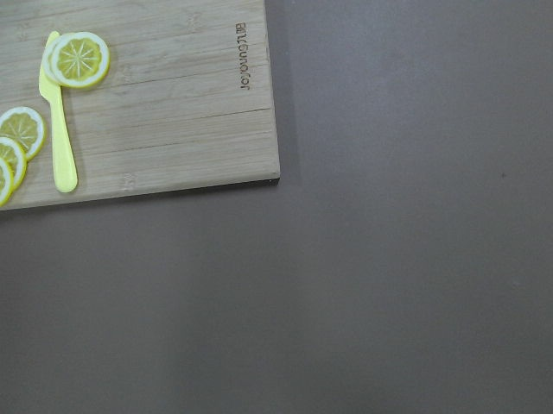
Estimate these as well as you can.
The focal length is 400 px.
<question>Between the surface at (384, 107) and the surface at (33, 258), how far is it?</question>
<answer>Somewhere around 0.38 meters.</answer>
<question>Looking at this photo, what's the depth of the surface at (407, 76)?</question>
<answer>Maybe 0.38 meters.</answer>
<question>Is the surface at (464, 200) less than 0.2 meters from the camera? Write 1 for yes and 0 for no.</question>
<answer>0</answer>
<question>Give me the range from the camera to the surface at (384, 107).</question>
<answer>0.38 meters from the camera.</answer>
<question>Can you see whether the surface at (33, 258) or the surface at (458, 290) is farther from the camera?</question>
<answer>I'd go with the surface at (33, 258).</answer>
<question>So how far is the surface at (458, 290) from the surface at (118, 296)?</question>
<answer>0.31 meters</answer>
